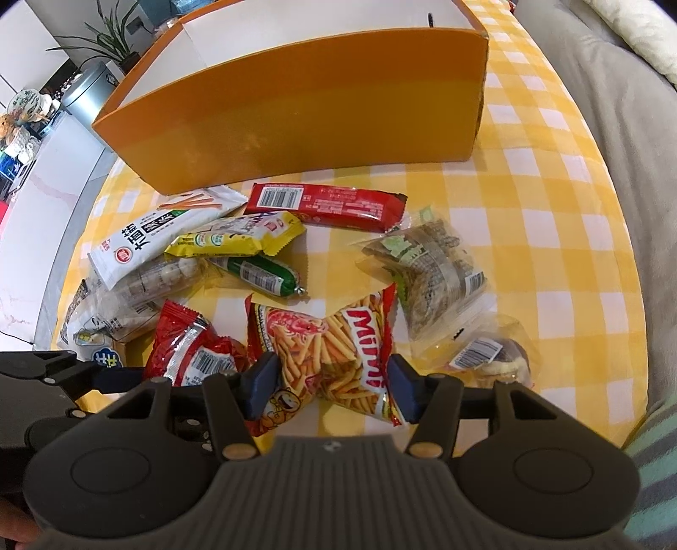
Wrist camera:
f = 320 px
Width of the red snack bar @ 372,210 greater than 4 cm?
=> No.
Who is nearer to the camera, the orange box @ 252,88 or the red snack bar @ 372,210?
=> The orange box.
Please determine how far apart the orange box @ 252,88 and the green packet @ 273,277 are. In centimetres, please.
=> 12.1 cm.
